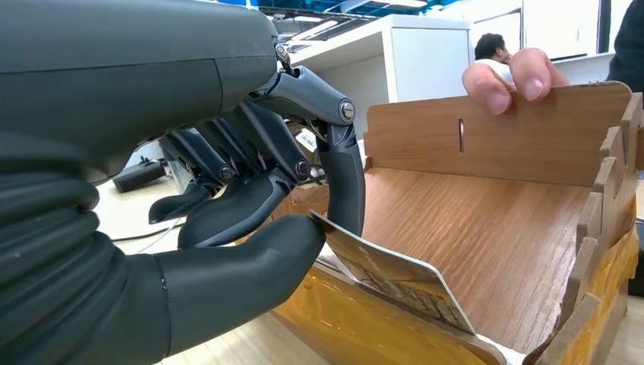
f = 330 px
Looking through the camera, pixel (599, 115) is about 20 cm away.
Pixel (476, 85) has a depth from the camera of 23 cm.
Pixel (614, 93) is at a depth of 19 cm.
